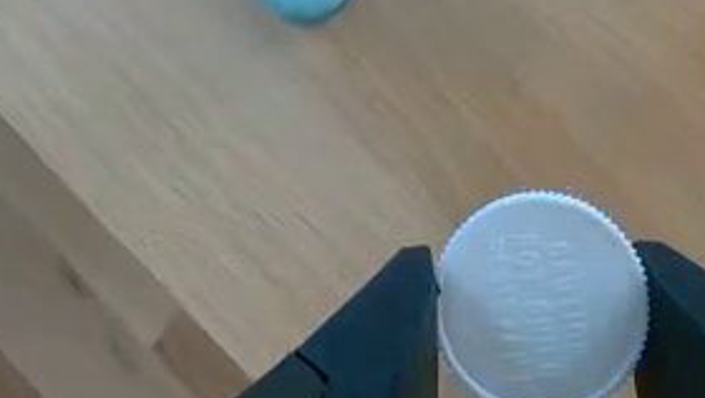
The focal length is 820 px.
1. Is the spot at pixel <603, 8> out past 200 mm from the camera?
No
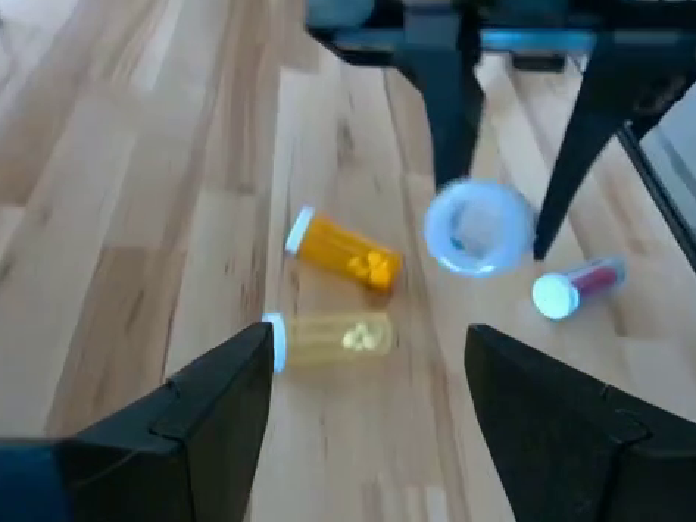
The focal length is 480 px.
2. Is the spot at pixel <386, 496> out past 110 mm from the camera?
Yes
